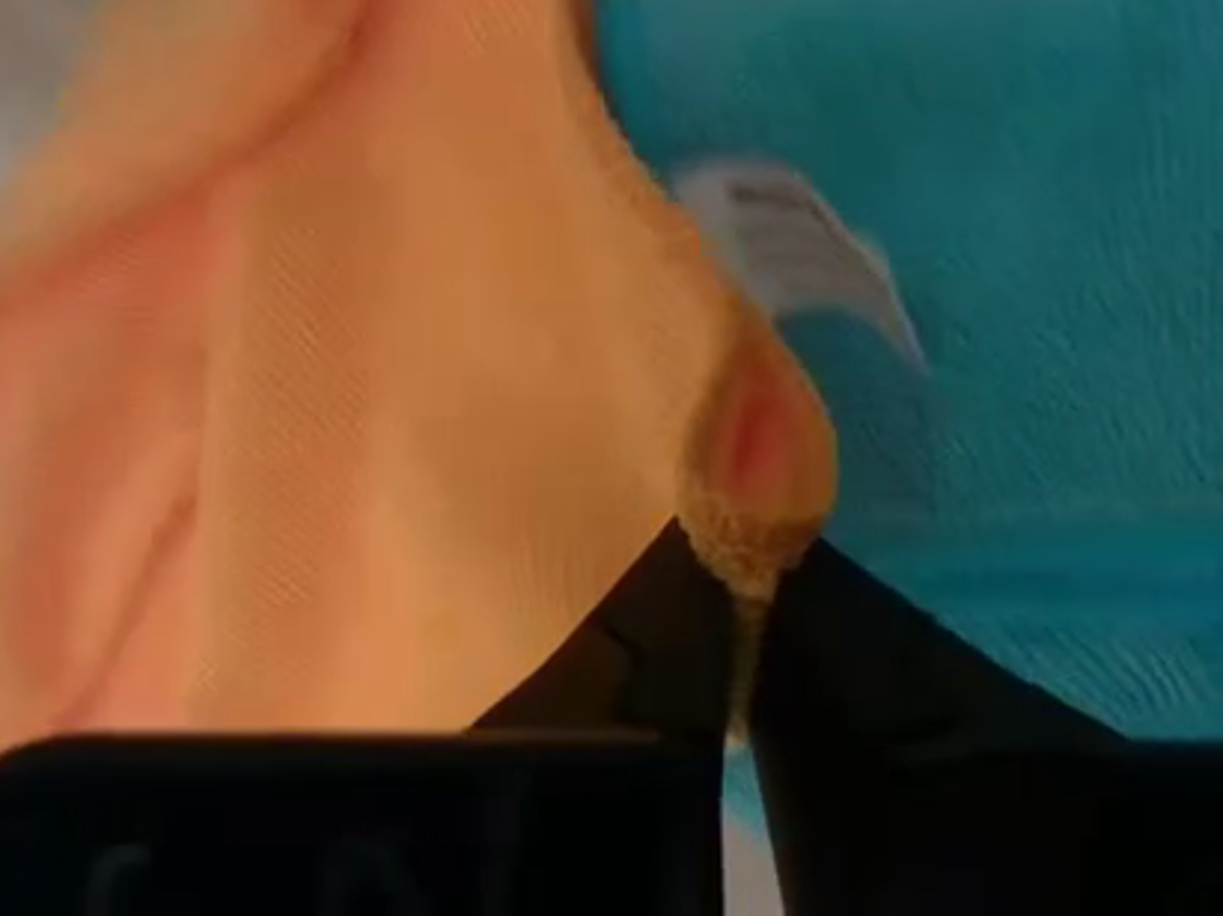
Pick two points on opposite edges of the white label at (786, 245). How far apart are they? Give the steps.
Physical span: about 3.8 cm
Endpoints: (698, 160), (909, 362)
Apparent span = sqrt((909 - 698)^2 + (362 - 160)^2) = 292 px
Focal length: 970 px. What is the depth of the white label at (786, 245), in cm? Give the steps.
Depth = focal length * physical span / apparent span = 970 * 3.8 / 292 = 12.6 cm
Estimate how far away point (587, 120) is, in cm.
13.0
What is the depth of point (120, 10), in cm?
17.9
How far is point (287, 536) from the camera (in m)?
0.172
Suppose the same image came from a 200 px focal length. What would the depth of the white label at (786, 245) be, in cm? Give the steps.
Depth = focal length * physical span / apparent span = 200 * 3.8 / 292 = 2.6 cm
